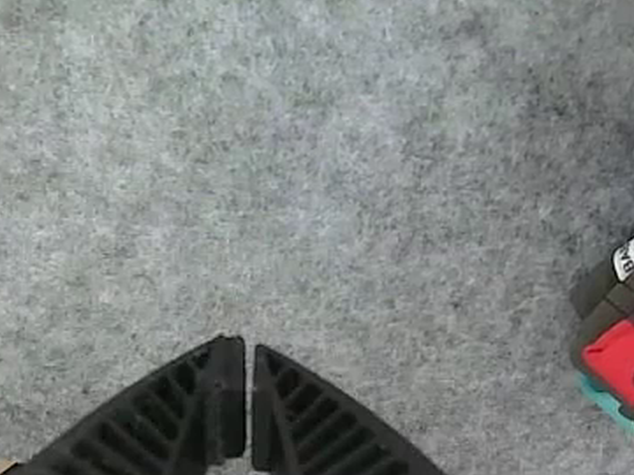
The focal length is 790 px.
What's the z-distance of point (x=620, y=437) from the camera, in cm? Around 26.5 centimetres.
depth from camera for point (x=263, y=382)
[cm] Estimated at 12.4 centimetres.
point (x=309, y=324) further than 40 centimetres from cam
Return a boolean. false
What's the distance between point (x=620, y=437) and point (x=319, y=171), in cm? Around 13.6 centimetres, point to point.
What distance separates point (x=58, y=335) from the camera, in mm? Roughly 242 millimetres.
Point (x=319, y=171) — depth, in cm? The depth is 22.8 centimetres.
